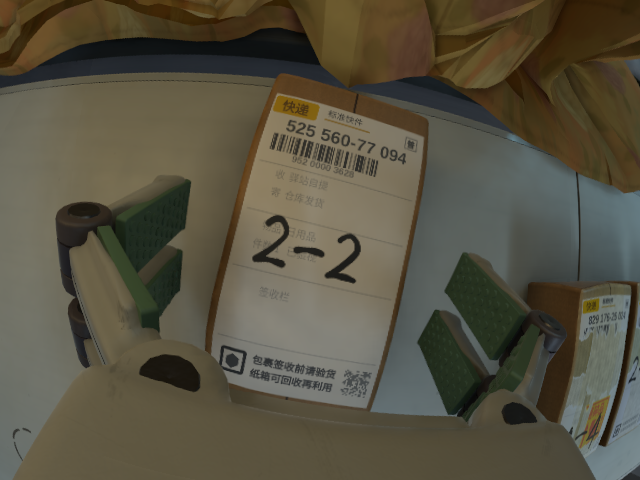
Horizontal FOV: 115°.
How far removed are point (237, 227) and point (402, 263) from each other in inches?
2.80

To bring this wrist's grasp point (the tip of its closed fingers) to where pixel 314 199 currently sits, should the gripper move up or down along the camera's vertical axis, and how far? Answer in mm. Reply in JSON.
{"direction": "up", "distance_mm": 30}

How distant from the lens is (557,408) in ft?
0.49

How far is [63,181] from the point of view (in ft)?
0.55

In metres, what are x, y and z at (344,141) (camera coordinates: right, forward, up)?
(0.011, 0.135, 0.043)

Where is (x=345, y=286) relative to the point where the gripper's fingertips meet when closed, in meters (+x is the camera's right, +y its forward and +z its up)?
(0.011, 0.002, -0.006)

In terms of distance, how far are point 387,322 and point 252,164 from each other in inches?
3.47

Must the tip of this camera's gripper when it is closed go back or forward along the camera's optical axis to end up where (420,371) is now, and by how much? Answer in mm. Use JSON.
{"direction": "forward", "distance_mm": 63}

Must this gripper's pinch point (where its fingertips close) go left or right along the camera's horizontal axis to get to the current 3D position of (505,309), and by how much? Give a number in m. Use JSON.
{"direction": "right", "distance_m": 0.061}

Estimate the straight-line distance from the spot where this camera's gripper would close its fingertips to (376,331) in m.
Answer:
0.04

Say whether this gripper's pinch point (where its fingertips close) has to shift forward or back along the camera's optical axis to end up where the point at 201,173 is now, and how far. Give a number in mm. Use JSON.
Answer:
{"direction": "forward", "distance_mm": 52}

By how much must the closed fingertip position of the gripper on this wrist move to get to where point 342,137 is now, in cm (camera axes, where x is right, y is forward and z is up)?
(1.1, 0.6, 5.8)

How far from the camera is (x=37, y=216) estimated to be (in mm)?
162

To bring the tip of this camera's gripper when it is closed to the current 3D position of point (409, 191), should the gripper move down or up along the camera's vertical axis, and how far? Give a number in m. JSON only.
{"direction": "up", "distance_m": 0.035}

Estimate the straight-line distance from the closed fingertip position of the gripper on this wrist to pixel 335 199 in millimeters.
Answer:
31

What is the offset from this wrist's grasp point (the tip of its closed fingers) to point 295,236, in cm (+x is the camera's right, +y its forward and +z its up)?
(-0.9, 0.1, 1.5)

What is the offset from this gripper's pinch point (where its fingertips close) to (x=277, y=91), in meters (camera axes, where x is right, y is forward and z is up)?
(-0.018, 0.004, 0.080)

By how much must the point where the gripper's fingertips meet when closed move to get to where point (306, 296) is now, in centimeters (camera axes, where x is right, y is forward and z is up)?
(-0.5, -0.1, -1.0)

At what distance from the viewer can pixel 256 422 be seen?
32 mm

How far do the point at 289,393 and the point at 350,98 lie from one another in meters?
0.13
